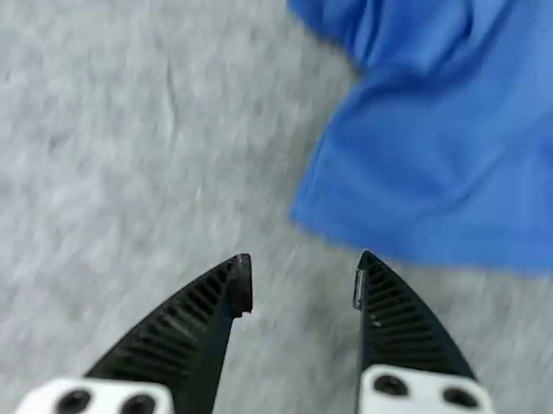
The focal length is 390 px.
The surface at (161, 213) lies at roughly 17.3 cm from the camera.
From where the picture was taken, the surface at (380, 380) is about 7.6 cm away.
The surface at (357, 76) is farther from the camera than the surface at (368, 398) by 10.7 cm.
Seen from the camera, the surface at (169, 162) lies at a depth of 17.2 cm.
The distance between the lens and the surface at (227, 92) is 17.3 cm.
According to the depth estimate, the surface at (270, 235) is 17.7 cm from the camera.
